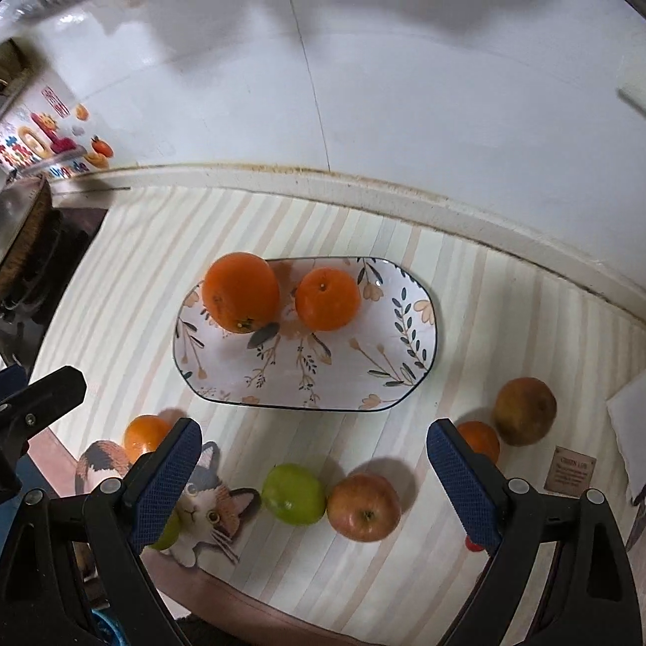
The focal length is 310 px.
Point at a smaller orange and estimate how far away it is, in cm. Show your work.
Position in the image: (328, 297)
Edges: (294, 300), (360, 298)
Span in the image = √((360 - 294)² + (300 - 298)²) = 66 px
Real span ≈ 6.1 cm
Distance = focal length · real span / span in the image = 310 · 6.1 / 66 = 28.7 cm
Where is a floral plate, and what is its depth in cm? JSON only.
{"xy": [365, 368], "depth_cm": 29.4}
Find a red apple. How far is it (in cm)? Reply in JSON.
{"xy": [363, 506], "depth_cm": 20.8}
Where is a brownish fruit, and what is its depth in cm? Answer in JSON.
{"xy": [525, 410], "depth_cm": 21.1}
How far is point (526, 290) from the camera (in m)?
0.293
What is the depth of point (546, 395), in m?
0.209
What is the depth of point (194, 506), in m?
0.284
